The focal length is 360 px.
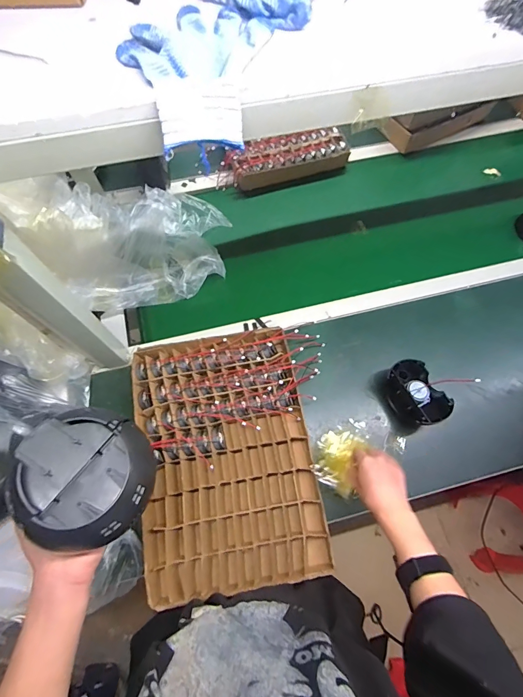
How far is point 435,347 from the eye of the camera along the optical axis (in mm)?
818

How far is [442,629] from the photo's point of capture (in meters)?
0.373

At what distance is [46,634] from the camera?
0.337 metres

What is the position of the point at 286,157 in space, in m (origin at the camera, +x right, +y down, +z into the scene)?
(0.064, -0.496, 0.923)

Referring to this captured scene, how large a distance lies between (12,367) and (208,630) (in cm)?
54.2

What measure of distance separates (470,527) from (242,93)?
145.8cm

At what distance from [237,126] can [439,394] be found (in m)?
0.620

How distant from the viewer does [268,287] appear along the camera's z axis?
964mm

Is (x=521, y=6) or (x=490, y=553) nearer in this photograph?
(x=521, y=6)

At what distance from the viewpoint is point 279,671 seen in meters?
0.306

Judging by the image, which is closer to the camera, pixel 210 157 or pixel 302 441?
pixel 302 441

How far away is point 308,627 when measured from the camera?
36.6cm

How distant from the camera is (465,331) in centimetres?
82.4

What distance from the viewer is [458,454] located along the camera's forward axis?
0.734 meters

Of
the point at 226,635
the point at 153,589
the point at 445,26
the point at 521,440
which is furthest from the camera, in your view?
the point at 521,440

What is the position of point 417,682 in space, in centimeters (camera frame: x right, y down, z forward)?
(16.8, 36.0, 38.2)

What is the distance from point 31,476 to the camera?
1.107ft

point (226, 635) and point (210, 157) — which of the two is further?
point (210, 157)

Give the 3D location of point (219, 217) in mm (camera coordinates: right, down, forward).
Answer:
(-109, -340, 923)

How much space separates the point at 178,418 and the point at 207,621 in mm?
354

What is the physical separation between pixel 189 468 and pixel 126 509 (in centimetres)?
32.5

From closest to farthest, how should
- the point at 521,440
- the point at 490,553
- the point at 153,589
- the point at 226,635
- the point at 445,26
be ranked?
the point at 226,635
the point at 445,26
the point at 153,589
the point at 521,440
the point at 490,553

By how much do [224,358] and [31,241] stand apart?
0.435 m
